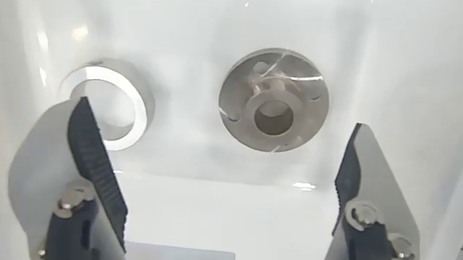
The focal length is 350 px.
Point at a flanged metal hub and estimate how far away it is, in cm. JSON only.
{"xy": [272, 111], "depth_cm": 18.2}
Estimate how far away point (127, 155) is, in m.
0.210
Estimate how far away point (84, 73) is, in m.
0.181
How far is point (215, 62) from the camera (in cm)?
18.1
